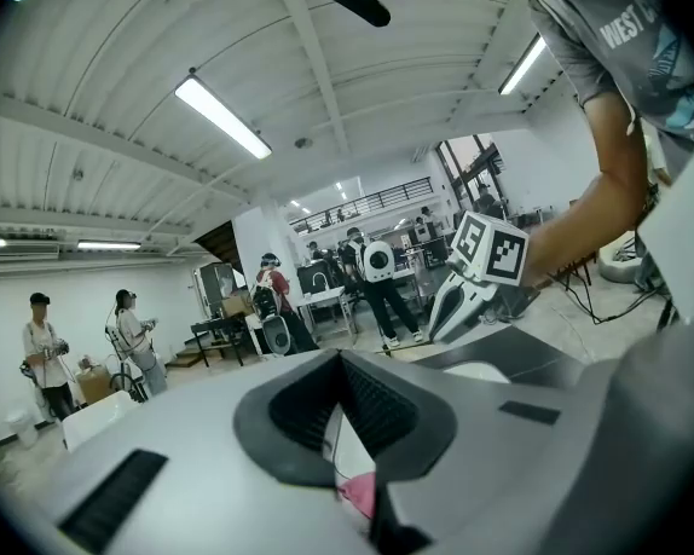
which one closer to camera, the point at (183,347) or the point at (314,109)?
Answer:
The point at (314,109)
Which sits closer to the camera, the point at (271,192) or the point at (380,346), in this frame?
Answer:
The point at (380,346)
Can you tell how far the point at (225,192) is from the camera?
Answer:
2.2 metres
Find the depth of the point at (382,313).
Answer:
2.3 metres
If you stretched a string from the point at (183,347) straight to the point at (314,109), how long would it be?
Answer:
5.7 metres
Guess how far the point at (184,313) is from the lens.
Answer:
3.8 metres
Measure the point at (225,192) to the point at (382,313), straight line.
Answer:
2.9 metres
